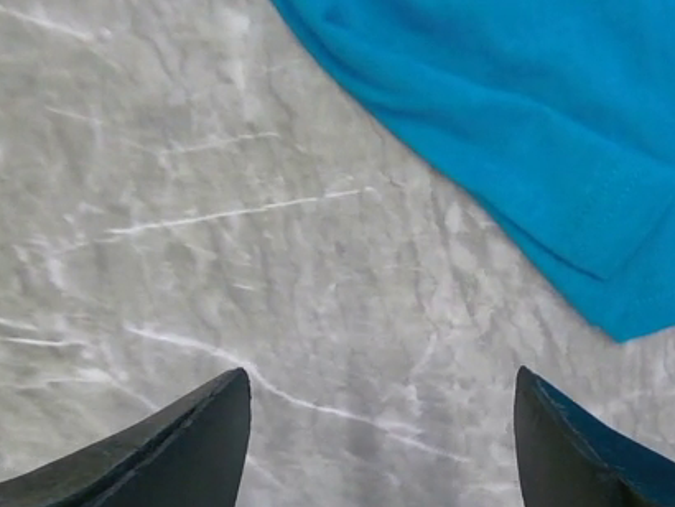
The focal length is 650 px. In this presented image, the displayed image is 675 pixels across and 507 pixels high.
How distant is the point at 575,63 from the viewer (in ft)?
0.660

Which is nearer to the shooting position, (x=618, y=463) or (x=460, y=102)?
(x=618, y=463)

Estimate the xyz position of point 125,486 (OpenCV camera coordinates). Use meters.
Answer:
(-0.028, 0.031, 0.085)

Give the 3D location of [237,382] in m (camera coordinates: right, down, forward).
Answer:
(-0.022, 0.028, 0.142)

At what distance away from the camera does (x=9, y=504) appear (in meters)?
0.076

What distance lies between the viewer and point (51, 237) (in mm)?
224

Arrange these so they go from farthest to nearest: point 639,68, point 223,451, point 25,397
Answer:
1. point 25,397
2. point 639,68
3. point 223,451

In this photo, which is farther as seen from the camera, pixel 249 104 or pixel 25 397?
pixel 25 397

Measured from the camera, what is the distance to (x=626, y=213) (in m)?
0.210

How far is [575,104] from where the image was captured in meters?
0.204

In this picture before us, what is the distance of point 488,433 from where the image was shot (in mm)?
235

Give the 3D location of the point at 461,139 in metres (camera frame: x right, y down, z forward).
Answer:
(0.040, -0.036, 0.205)

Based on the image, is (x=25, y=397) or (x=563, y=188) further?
(x=25, y=397)

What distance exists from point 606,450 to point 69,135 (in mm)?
188

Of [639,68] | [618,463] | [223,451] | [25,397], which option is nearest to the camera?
[618,463]

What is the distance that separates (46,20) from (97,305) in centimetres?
9.0

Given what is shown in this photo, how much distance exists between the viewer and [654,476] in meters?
0.080

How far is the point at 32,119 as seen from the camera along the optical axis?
0.215 m

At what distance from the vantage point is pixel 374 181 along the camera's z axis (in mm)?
215

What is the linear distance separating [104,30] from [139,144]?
34mm

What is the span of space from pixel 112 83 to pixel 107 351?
0.090 metres

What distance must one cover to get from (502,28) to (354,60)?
47 mm

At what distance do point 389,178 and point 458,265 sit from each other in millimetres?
38
